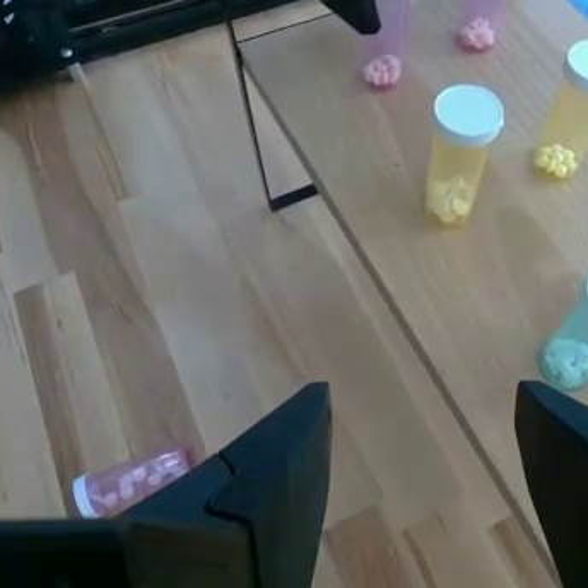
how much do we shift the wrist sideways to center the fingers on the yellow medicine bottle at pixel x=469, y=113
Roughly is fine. 23 mm to the right
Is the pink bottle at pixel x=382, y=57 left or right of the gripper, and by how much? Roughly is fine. 10 mm to the left
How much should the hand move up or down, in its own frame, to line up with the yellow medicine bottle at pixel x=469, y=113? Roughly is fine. 51 mm up
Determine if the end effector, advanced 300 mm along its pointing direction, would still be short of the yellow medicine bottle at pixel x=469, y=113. No
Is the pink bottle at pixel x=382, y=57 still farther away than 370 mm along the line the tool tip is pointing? No
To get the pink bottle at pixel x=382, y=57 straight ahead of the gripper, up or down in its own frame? Up
